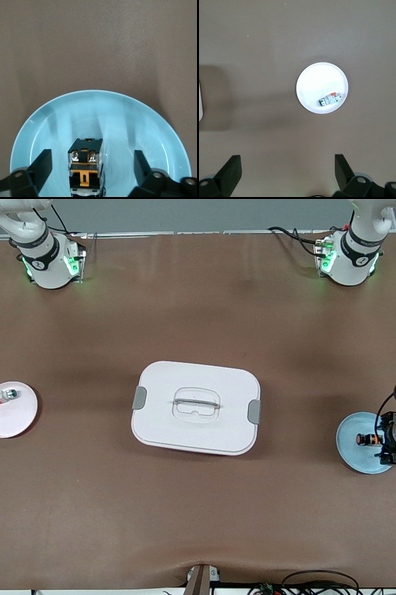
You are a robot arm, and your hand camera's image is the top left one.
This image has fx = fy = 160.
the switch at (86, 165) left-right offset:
4 millimetres to the left
